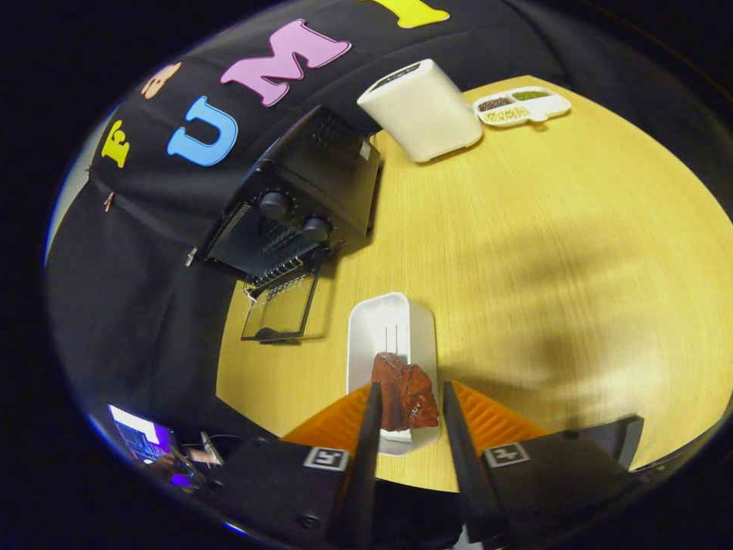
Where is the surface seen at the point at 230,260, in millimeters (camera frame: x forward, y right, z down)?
(481, -295, -39)

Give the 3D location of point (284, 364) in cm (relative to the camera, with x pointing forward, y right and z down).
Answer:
(41.2, -15.5, 18.2)

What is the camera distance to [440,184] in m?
0.32

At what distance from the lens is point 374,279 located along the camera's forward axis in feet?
1.06

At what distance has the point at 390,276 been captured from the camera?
307mm

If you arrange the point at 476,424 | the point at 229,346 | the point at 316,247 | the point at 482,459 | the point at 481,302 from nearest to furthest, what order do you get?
the point at 482,459
the point at 476,424
the point at 481,302
the point at 316,247
the point at 229,346

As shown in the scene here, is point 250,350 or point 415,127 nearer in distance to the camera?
point 415,127

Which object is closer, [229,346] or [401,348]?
[401,348]

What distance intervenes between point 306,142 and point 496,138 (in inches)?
10.70

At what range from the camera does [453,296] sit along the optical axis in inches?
9.29

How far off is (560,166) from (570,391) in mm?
273

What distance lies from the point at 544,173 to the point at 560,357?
228 mm

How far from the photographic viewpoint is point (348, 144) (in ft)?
1.20

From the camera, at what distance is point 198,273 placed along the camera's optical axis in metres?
1.03

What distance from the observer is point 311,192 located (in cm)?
28.0

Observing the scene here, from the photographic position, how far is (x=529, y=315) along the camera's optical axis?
0.573 feet

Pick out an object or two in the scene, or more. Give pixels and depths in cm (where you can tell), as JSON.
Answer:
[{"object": "round wooden table", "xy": [583, 252], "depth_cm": 15.7}, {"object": "lit screen", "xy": [140, 439]}, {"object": "white rectangular tray", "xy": [389, 325], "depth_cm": 25.1}, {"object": "white box-shaped appliance", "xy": [421, 111], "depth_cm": 26.0}, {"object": "black toaster oven", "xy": [301, 191], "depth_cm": 27.3}, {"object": "white divided dish", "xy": [522, 105]}]

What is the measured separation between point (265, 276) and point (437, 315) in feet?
1.27
